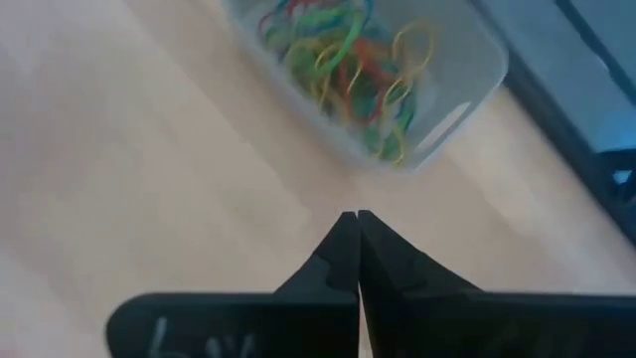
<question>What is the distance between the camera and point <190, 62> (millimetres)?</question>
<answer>276mm</answer>
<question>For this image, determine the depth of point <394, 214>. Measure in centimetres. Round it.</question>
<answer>31cm</answer>
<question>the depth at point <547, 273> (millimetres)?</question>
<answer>338mm</answer>
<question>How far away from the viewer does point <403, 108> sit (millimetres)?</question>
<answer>310mm</answer>
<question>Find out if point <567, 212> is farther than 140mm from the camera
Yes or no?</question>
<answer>yes</answer>
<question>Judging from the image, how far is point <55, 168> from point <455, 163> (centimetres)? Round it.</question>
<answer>35cm</answer>
